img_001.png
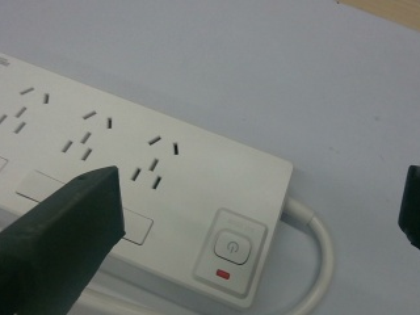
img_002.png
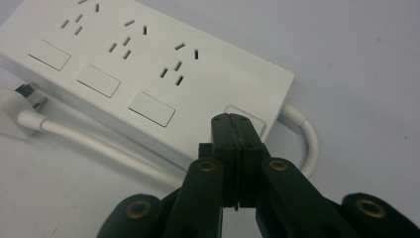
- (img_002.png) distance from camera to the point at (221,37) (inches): 7.2
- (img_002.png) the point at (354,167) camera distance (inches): 6.1
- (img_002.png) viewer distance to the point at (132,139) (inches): 6.4
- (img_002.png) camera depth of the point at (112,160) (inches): 6.3
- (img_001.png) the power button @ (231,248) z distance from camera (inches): 5.7
